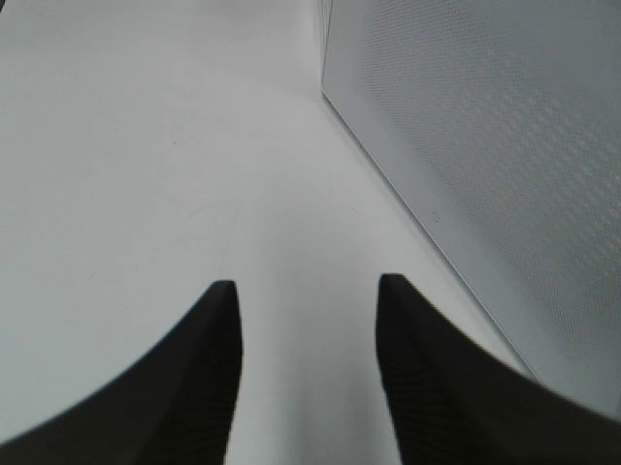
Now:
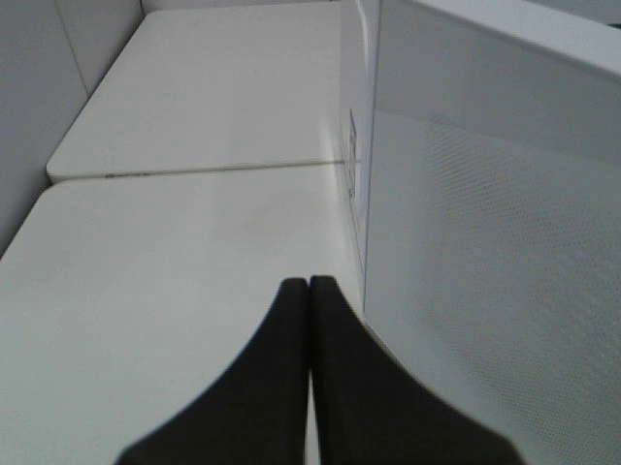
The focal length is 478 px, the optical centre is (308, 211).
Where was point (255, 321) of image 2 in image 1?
[237, 81]
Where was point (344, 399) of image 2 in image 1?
on the gripper
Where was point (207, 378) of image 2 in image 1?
[199, 119]
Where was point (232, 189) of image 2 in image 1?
out of view
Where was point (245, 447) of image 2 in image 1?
on the gripper
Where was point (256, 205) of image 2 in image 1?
out of view
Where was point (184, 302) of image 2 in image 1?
[176, 60]
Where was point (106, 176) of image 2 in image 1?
out of view
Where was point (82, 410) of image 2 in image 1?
[102, 132]
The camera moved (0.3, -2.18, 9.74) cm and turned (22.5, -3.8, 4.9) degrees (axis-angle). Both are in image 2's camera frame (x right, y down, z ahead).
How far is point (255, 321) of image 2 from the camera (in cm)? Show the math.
Match in image 1: (237, 81)
Lens distortion: small
Without the rotation = (237, 81) rotated by (-22.5, 3.8, -4.9) degrees = (268, 277)
Shift in y = 277 − 321 = -44 px
Pixels from centre = 277 − 211 = 66 px
Depth = (focal length × move down − pixels from centre × move ahead) ÷ shift = (478 × (-2.18) − 66 × 9.74) ÷ (-44) = (-1042.04 − 642.84) ÷ (-44) = -1684.88 ÷ (-44) = 38.3 cm
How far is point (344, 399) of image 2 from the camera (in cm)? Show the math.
Match in image 1: it moves with the camera, so can't triangulate
Estimated depth ≈ 6.9 cm
